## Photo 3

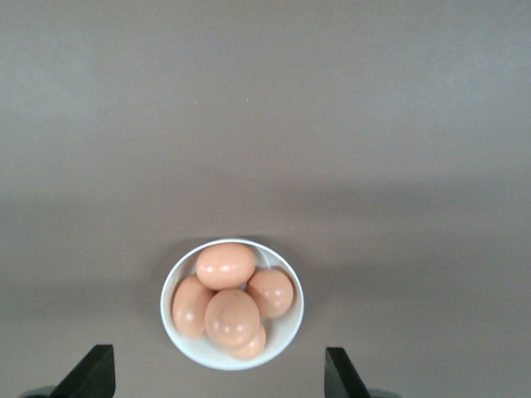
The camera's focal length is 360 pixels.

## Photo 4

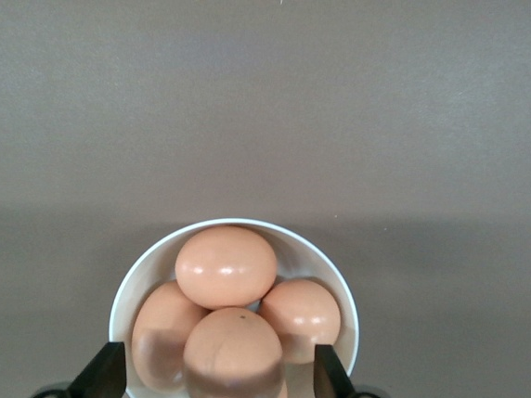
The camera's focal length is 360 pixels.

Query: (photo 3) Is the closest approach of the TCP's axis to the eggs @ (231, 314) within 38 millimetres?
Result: Yes
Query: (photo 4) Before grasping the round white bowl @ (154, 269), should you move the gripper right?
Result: No
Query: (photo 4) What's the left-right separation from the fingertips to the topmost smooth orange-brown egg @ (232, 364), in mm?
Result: Right: 5 millimetres
